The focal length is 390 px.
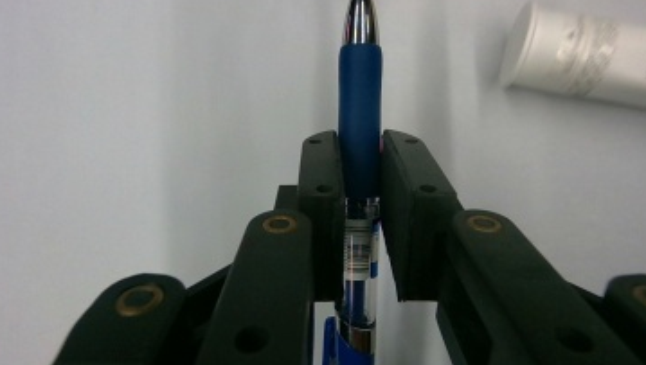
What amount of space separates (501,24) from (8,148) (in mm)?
224

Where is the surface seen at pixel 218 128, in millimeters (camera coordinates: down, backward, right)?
(-23, -166, -44)

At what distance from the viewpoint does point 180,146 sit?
169 mm

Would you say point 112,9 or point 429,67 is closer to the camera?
point 429,67

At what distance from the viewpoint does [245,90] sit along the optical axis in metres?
0.16

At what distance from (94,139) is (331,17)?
0.12 metres

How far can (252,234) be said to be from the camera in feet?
0.23

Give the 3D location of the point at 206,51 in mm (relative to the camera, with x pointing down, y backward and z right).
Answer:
(-56, -167, -50)

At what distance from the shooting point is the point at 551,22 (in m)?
0.12

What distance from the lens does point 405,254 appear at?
0.257ft

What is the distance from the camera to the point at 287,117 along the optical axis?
15.9 centimetres

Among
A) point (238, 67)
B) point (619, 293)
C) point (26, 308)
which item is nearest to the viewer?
point (619, 293)

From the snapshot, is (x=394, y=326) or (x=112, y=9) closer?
(x=394, y=326)

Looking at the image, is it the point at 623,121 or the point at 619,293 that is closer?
the point at 619,293

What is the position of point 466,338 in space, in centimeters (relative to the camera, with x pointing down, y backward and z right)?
(2.8, -6.9, 2.6)

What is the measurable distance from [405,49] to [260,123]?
0.07 m

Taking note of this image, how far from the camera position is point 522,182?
14.0 cm

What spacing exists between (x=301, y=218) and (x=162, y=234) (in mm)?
119

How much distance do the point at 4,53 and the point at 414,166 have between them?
0.21 m

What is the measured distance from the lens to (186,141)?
0.17 m

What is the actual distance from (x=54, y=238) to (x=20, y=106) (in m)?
0.06

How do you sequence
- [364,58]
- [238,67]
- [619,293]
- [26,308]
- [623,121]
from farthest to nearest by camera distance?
[26,308] > [238,67] > [623,121] > [364,58] > [619,293]

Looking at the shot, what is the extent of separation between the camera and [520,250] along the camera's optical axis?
0.06 metres
